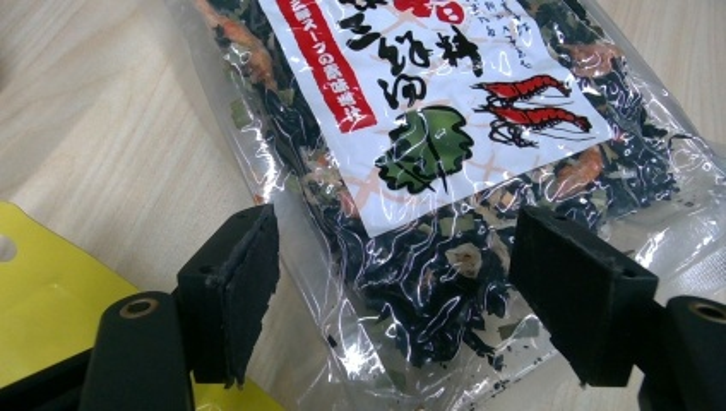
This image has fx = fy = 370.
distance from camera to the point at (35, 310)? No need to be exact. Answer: About 9 centimetres.
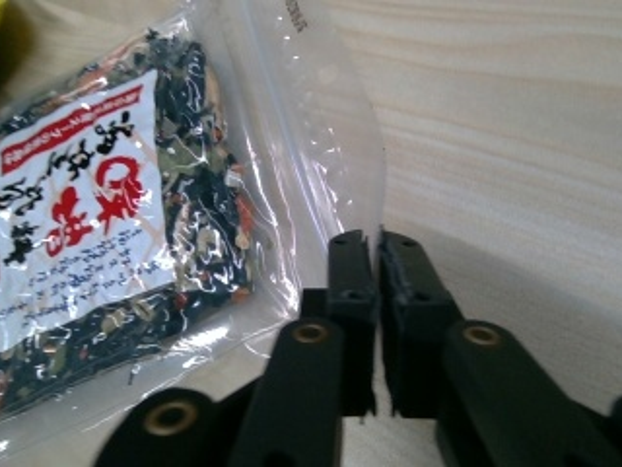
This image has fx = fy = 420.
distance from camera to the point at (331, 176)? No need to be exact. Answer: About 14 centimetres.
